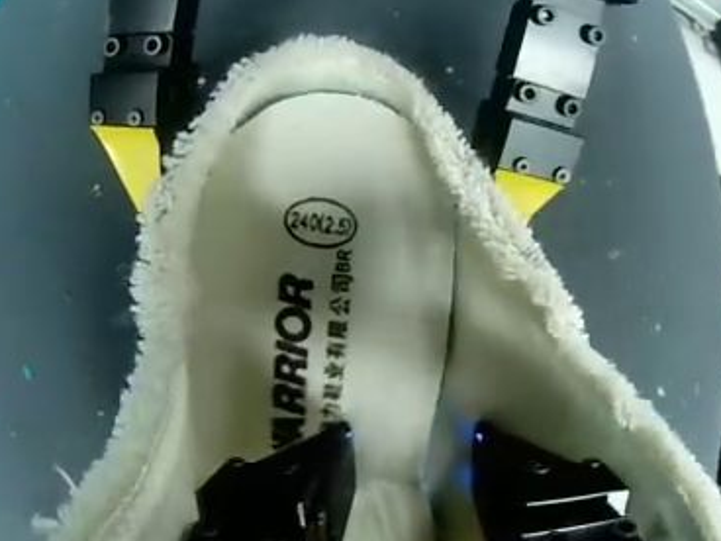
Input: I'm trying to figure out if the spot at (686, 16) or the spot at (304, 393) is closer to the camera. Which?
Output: spot at (304, 393)
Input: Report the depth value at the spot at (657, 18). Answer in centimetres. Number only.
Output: 16.8
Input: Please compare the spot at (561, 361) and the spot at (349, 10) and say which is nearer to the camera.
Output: spot at (561, 361)
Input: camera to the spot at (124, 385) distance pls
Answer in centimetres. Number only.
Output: 11.4
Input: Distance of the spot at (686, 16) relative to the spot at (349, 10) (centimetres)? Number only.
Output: 196.6
